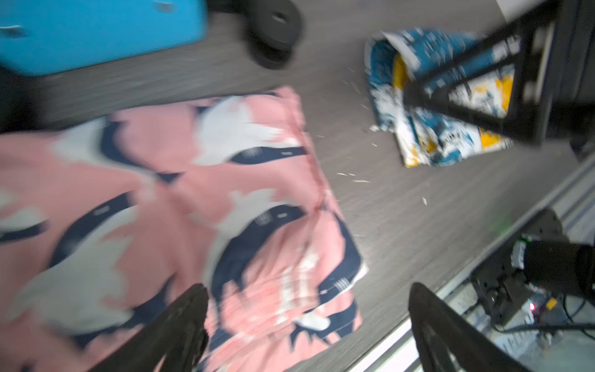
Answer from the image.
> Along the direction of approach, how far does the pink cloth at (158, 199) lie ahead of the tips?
Around 8.5 cm to go.
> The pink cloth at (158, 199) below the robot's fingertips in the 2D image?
No.
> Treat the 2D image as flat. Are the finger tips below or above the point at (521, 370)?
The finger tips appear above the point at (521, 370) in the 2D image.
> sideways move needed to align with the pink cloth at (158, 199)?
Maybe 11.7 cm left.
